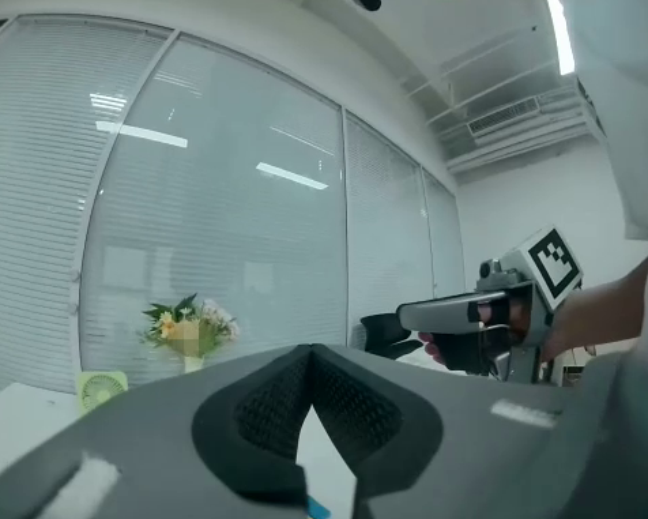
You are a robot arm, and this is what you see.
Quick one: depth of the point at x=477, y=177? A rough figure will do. about 8 ft
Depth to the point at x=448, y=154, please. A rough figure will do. about 8 ft
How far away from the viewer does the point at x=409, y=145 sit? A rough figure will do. about 6 ft
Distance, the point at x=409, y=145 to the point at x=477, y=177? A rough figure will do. about 5 ft
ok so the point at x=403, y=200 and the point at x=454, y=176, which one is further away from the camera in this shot the point at x=454, y=176
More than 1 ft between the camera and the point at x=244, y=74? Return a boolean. true
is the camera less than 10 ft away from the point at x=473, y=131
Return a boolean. true
